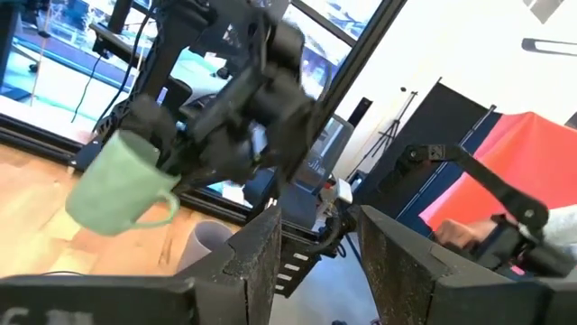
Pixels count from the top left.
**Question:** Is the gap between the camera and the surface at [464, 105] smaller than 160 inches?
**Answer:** Yes

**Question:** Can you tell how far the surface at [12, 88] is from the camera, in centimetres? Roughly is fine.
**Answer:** About 192 centimetres from the camera.

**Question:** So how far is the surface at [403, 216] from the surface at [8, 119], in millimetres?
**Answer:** My estimate is 2965 millimetres.

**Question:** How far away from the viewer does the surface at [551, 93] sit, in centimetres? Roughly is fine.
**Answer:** Roughly 284 centimetres from the viewpoint.

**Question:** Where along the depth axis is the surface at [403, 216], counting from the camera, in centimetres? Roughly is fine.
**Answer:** Estimated at 294 centimetres.

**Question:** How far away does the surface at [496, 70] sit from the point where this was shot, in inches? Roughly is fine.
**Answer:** I'd say 117 inches.

